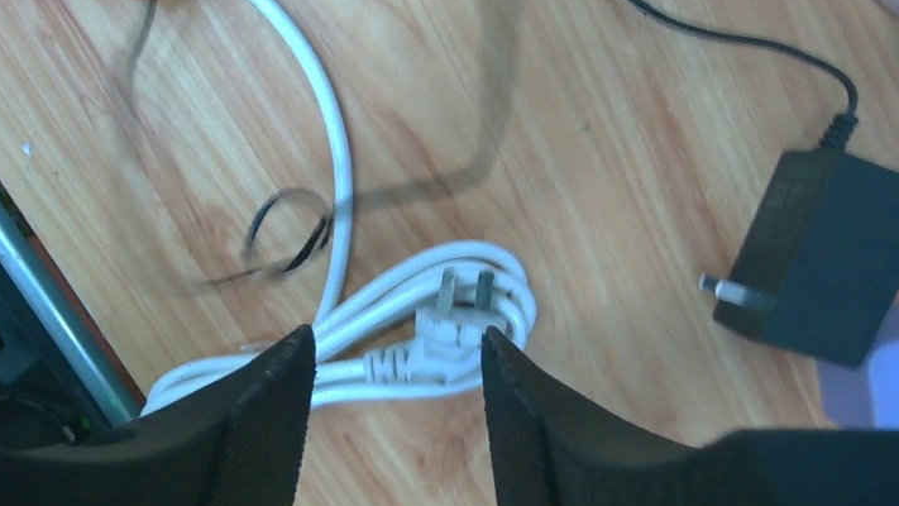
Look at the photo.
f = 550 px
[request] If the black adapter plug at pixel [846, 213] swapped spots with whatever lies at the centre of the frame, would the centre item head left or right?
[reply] right
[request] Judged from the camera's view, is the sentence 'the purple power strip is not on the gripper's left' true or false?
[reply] true
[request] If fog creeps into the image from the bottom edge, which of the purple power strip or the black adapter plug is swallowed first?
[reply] the purple power strip
